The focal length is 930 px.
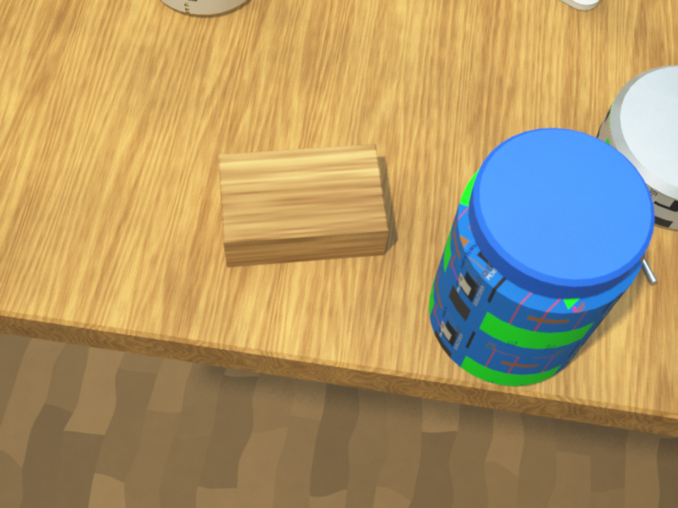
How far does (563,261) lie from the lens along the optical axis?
341mm

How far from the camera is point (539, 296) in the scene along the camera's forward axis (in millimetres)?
352

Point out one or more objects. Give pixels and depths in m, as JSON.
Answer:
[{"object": "jar", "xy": [539, 255], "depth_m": 0.342}]

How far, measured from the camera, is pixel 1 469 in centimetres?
131.7

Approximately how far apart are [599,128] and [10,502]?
3.553ft

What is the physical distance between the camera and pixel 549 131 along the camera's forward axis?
1.204 feet

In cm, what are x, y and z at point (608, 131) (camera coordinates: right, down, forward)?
(13.7, -6.2, 47.2)

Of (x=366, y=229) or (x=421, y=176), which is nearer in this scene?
(x=366, y=229)

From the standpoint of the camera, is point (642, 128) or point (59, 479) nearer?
point (642, 128)

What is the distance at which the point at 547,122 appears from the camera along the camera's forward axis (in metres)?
0.507

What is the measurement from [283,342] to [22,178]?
16.2cm

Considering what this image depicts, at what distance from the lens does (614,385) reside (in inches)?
17.34

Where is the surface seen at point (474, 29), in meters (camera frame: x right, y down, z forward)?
(0.078, -0.129, 0.534)

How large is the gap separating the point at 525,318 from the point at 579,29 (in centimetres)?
24.3

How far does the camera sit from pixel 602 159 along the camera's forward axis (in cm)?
36.2

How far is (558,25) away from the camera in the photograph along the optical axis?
0.538 m

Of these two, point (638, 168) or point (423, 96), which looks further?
point (423, 96)

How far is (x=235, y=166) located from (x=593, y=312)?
0.616 ft
